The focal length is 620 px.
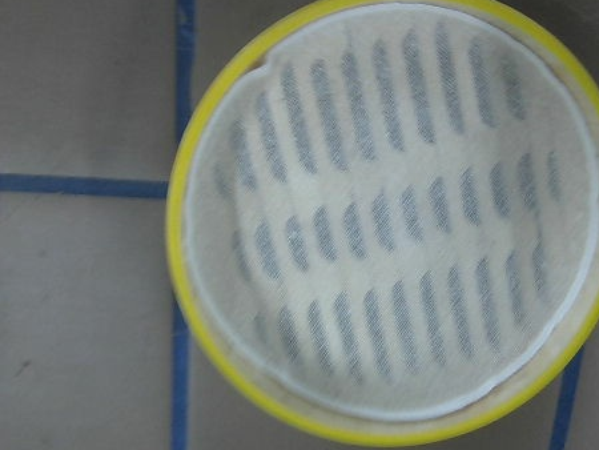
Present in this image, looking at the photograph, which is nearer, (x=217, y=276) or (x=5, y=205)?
(x=217, y=276)

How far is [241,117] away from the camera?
1.031 ft

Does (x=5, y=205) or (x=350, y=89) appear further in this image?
(x=5, y=205)

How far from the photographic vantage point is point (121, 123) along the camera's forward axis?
1.133 feet

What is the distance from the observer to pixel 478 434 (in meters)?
0.382

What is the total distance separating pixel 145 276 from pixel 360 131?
15.1 centimetres

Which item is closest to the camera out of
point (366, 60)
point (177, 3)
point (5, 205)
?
point (366, 60)

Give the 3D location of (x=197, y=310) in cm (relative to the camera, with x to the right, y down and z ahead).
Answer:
(-5.2, 4.4, 31.5)

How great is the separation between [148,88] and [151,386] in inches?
6.98

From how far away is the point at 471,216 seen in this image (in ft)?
1.075

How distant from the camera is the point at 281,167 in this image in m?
0.323

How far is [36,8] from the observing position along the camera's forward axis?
1.094 ft

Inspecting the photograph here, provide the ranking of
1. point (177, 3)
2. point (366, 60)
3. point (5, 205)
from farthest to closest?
point (5, 205) → point (177, 3) → point (366, 60)

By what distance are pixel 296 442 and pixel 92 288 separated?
0.515ft

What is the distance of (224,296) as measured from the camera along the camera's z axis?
33.0 centimetres

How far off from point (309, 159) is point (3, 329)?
0.212 metres

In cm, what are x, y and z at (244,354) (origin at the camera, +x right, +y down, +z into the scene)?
(-3.0, 7.0, 33.0)

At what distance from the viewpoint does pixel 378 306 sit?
1.110 feet

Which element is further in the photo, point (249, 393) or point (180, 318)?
point (180, 318)

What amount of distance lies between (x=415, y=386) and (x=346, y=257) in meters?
0.083

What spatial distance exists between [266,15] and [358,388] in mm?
209

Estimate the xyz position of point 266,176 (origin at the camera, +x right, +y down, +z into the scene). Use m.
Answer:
(-0.017, -0.025, 0.324)

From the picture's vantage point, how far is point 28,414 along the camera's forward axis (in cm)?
38.2
